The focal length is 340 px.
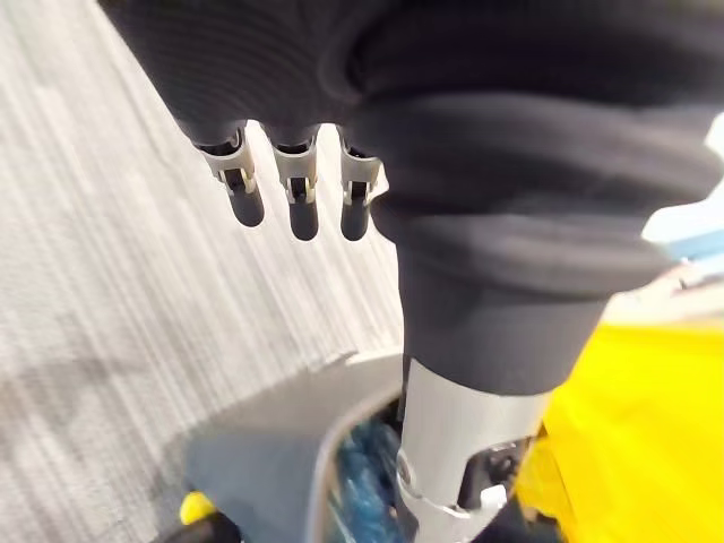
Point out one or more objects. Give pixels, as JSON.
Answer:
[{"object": "lid", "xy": [635, 430]}]

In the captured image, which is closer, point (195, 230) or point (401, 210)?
point (401, 210)

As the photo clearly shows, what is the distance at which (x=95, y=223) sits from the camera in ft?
1.476

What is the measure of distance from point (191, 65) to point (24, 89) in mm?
585

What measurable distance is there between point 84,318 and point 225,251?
20.0cm

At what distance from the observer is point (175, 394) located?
46.2cm

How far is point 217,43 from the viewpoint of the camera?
0.200ft

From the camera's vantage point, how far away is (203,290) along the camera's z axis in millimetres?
516

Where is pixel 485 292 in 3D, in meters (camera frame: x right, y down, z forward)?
(0.022, 0.002, 0.066)

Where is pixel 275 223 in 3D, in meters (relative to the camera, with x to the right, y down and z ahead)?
(-0.174, -0.107, 0.625)

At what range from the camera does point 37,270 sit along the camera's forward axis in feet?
1.320

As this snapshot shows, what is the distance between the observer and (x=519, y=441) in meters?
0.095

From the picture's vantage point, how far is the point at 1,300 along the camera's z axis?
0.376 metres

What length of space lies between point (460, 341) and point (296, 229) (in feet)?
0.501

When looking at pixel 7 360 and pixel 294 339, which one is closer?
pixel 7 360

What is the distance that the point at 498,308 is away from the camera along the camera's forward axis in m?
0.069

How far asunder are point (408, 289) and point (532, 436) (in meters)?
0.061

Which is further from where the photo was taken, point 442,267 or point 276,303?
point 276,303
